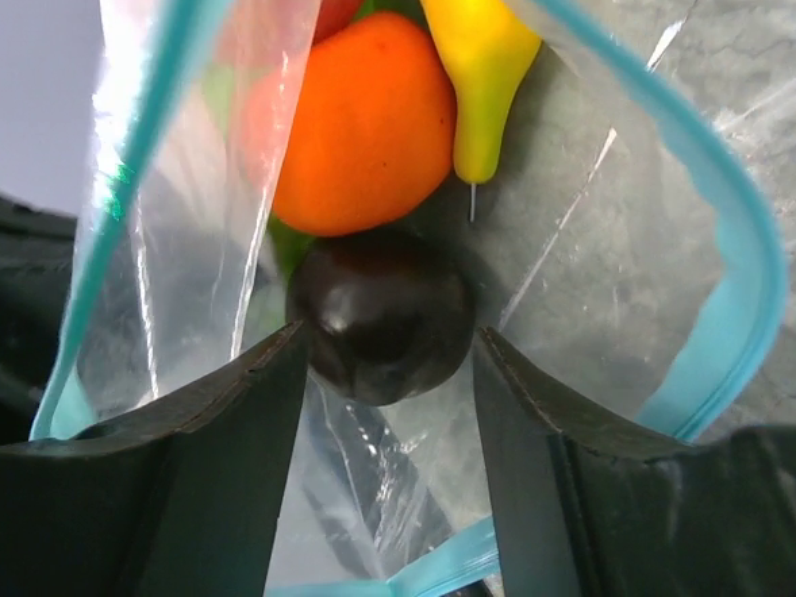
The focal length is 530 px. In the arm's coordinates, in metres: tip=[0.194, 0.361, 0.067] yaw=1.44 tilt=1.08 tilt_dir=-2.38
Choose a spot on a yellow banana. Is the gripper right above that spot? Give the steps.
Yellow banana: pixel (487, 49)
Spot straight below the gripper: (523, 299)
Gap right in the picture ≈ 0.010 m (measured in the arm's xy plane; from this camera angle, the point appears left of the landing spot)
Gap up in the picture ≈ 0.075 m
Picture right, in the arm's axes = (cos(yaw), sin(yaw)) = (cos(1.44), sin(1.44)) = (0.130, 0.991)
Picture up, in the arm's axes = (-sin(yaw), cos(yaw)) = (-0.991, 0.130)
Move = gap right · picture right + gap up · picture up = 0.010 · (0.130, 0.991) + 0.075 · (-0.991, 0.130) = (-0.073, 0.020) m
New position = tip + move = (0.194, 0.361) + (-0.073, 0.020) = (0.121, 0.381) m
Length of the move = √((-0.073)² + 0.020²) = 0.076 m
Lined up (within 0.02 m)? 0.076 ≥ 0.02, so no
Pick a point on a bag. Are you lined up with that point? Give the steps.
Bag: pixel (622, 258)
Spot straight below the gripper: (523, 299)
Gap right in the picture ≈ 0.034 m
Gap up in the picture ≈ 0.022 m
Picture right, in the arm's axes = (cos(yaw), sin(yaw)) = (cos(1.44), sin(1.44)) = (0.130, 0.991)
Picture up, in the arm's axes = (-sin(yaw), cos(yaw)) = (-0.991, 0.130)
Move = gap right · picture right + gap up · picture up = 0.034 · (0.130, 0.991) + 0.022 · (-0.991, 0.130) = (-0.017, 0.037) m
New position = tip + move = (0.194, 0.361) + (-0.017, 0.037) = (0.177, 0.398) m
Length of the move = √((-0.017)² + 0.037²) = 0.041 m
Lined up (within 0.02 m)? 0.041 ≥ 0.02, so no
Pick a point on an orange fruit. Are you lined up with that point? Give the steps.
Orange fruit: pixel (370, 145)
Spot straight below the gripper: (523, 299)
Gap right in the picture ≈ -0.013 m
Gap up in the picture ≈ 0.051 m
Picture right, in the arm's axes = (cos(yaw), sin(yaw)) = (cos(1.44), sin(1.44)) = (0.130, 0.991)
Picture up, in the arm's axes = (-sin(yaw), cos(yaw)) = (-0.991, 0.130)
Move = gap right · picture right + gap up · picture up = -0.013 · (0.130, 0.991) + 0.051 · (-0.991, 0.130) = (-0.052, -0.006) m
New position = tip + move = (0.194, 0.361) + (-0.052, -0.006) = (0.142, 0.355) m
Length of the move = √((-0.052)² + (-0.006)²) = 0.052 m
Lined up (within 0.02 m)? 0.052 ≥ 0.02, so no
